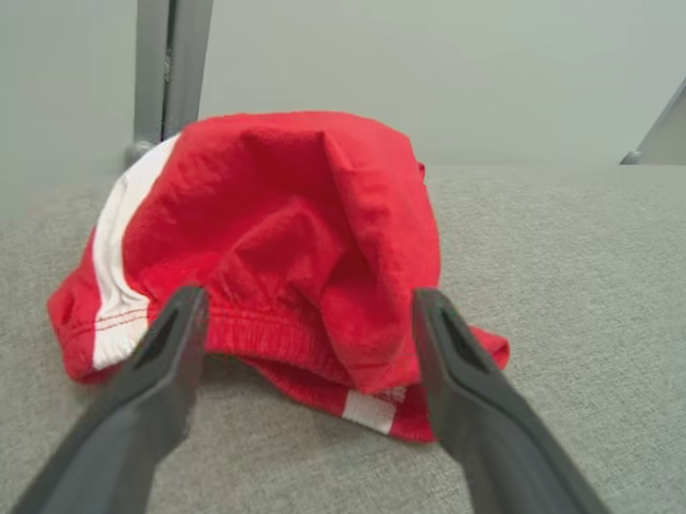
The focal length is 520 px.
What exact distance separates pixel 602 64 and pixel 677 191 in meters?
0.448

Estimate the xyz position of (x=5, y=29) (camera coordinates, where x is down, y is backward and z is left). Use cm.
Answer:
(-22.0, -46.1, 32.4)

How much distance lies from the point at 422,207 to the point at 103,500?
0.151 meters

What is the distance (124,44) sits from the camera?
20.71 inches

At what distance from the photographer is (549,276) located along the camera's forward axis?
346 mm

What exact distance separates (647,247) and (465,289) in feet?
0.668

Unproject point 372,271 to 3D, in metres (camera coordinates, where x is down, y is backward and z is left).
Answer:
(0.005, -0.177, -0.010)

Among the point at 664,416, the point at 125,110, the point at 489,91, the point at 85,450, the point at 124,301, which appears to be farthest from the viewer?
the point at 489,91

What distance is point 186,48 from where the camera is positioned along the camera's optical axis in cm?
56.2

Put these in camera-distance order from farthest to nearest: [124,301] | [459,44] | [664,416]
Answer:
[459,44], [664,416], [124,301]

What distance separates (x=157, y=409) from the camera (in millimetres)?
79

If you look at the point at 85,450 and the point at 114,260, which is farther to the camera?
the point at 114,260

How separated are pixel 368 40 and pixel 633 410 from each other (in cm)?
54.6

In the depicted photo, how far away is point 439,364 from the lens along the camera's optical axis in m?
0.091

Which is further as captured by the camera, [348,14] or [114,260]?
[348,14]

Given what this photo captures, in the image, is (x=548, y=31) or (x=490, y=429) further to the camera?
(x=548, y=31)

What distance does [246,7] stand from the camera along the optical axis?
0.566 m

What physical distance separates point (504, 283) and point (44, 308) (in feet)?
0.851

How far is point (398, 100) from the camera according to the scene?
756 millimetres

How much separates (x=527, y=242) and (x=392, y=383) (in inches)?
9.07

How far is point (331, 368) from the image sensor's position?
0.211m

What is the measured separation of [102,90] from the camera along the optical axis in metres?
0.544

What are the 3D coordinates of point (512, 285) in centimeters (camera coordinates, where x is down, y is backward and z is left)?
(1.8, -32.6, -10.3)
